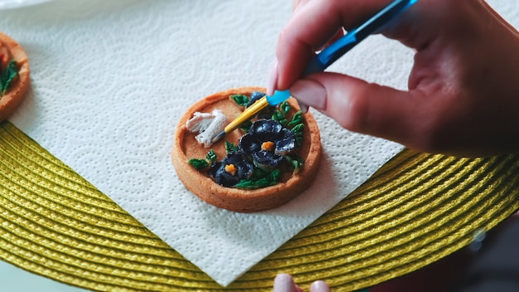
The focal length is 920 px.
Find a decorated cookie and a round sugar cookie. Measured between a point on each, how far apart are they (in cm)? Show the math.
Decorated cookie: pixel (246, 152), depth ≈ 45.9 cm
Round sugar cookie: pixel (235, 193), depth ≈ 44.9 cm
Difference across the image ≈ 2.1 cm
Depth difference = 45.9 − 44.9 = 1.0 cm
Straight-line distance = √(difference across the image² + depth difference²) = √(2.1² + 1.0²) = 2.3 cm
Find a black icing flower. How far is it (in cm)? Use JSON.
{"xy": [268, 142], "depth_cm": 45.9}
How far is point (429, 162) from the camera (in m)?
0.476
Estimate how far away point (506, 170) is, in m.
0.466
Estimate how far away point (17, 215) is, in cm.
45.8
